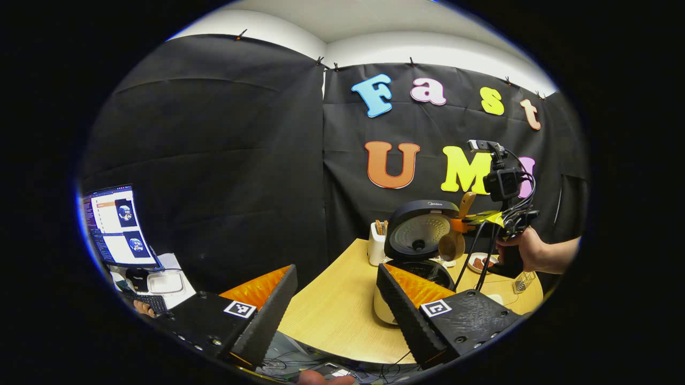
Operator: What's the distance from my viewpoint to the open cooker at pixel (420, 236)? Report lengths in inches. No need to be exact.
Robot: 17 in.
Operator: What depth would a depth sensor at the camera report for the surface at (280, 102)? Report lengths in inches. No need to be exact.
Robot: 28 in.
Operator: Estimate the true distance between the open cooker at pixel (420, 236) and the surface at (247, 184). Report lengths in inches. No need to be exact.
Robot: 28 in.
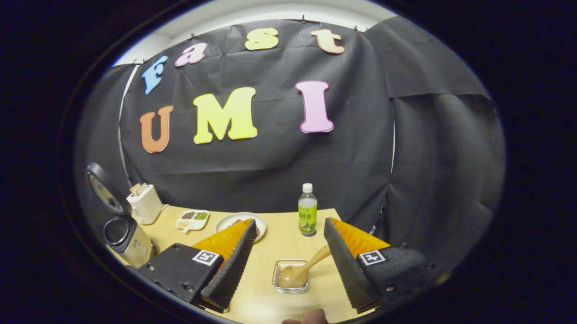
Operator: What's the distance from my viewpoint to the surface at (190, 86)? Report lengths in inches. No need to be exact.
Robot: 22 in.
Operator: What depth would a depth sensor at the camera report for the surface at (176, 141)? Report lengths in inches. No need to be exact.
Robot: 25 in.
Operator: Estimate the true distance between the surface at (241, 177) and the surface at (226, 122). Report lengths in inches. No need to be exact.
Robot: 13 in.
